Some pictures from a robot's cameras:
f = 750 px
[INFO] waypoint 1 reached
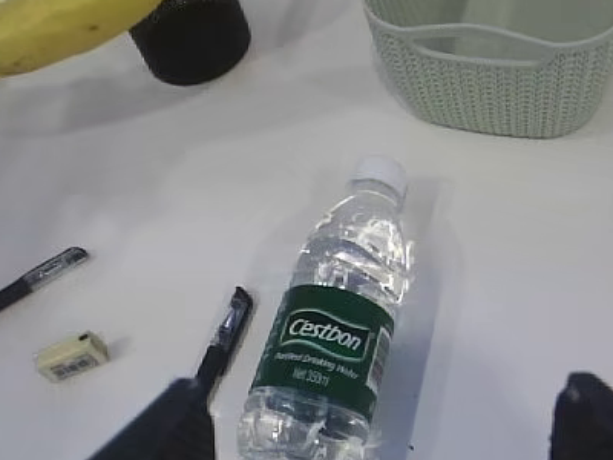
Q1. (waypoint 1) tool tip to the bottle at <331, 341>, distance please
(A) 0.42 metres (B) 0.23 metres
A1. (B) 0.23 metres

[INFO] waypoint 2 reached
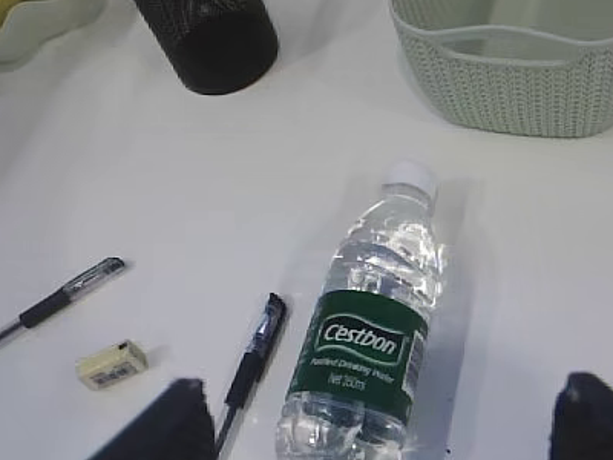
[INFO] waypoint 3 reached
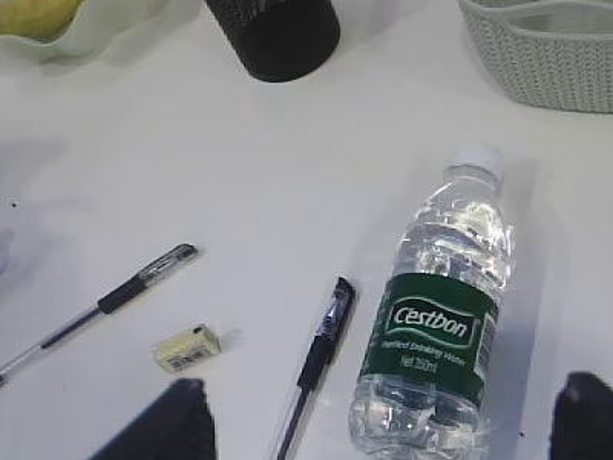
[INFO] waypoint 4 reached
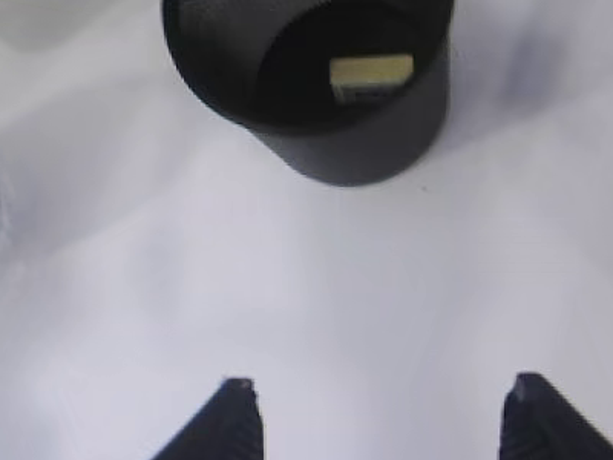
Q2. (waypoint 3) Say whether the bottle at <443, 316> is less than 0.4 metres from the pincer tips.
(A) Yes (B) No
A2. (A) Yes

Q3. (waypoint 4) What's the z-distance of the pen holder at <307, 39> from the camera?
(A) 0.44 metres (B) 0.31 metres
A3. (B) 0.31 metres

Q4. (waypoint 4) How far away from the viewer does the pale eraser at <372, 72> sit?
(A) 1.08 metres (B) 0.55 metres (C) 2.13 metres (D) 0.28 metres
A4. (D) 0.28 metres

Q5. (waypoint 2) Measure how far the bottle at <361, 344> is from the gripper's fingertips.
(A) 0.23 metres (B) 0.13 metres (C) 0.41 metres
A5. (A) 0.23 metres

